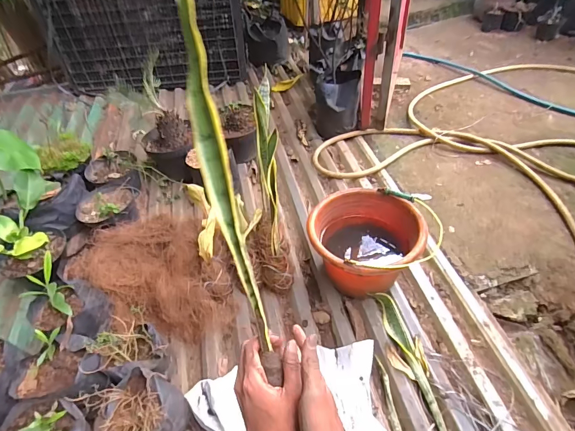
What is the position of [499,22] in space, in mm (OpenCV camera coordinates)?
(1259, -1143, 2139)

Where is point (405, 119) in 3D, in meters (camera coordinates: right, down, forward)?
(0.507, -0.414, 1.548)

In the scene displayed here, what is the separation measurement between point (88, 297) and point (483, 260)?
1041 millimetres

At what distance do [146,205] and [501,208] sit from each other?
3.847 feet

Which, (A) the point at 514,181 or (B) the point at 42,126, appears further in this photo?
(B) the point at 42,126

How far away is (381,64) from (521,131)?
0.651 meters

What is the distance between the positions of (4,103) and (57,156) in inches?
35.08

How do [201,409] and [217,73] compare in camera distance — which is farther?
[217,73]

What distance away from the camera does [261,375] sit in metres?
0.424

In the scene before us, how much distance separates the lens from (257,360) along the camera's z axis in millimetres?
434

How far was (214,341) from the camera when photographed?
89.0 centimetres

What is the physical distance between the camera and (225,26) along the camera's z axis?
1.674 meters

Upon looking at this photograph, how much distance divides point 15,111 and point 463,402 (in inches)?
82.91

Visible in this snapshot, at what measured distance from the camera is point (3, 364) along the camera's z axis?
73.2 cm

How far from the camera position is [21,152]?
0.966 m

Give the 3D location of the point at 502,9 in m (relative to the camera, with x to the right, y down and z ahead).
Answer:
(1.264, -1.214, 2.125)

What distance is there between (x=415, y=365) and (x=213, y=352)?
0.471 metres

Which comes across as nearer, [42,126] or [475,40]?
[42,126]

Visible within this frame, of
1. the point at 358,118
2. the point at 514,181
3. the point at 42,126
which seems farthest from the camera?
the point at 42,126

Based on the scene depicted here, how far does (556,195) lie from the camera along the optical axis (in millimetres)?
1156

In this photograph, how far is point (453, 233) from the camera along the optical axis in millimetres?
1073

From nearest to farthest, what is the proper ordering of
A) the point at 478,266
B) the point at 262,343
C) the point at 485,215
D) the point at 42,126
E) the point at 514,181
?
the point at 262,343 < the point at 478,266 < the point at 485,215 < the point at 514,181 < the point at 42,126

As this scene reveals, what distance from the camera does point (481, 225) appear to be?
1099mm
